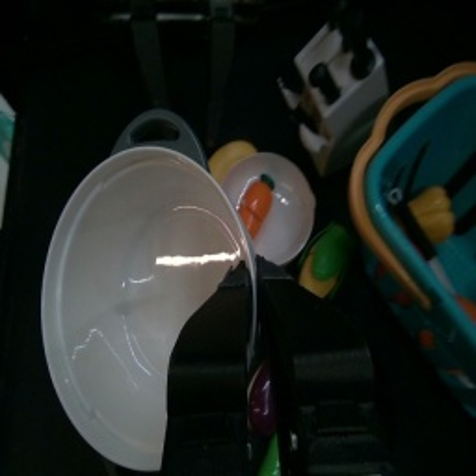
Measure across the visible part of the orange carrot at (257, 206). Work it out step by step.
Physical size: about 3.3 cm
Opposite edges: (243, 199), (268, 211)
Size in the image = sqrt((268 - 243)^2 + (211 - 199)^2) = 28 px
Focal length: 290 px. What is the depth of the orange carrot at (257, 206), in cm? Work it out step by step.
Depth = focal length * physical size / size in the image = 290 * 3.3 / 28 = 34.2 cm
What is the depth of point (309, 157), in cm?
40.8
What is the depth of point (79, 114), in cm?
45.0
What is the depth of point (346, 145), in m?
0.356
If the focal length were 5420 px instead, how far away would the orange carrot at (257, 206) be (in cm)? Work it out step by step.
Depth = focal length * physical size / size in the image = 5420 * 3.3 / 28 = 638.8 cm
